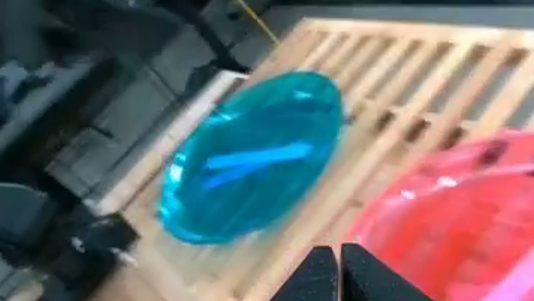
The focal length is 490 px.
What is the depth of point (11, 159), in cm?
89.5
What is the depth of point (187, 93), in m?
3.073
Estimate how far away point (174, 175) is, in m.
0.379
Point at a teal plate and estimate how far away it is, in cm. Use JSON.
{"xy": [253, 157], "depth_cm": 35.9}
